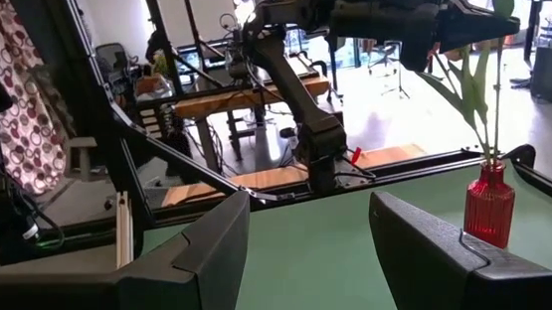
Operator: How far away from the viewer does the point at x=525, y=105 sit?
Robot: 2875mm
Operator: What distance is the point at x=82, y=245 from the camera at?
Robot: 644mm
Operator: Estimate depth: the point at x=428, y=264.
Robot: 70mm
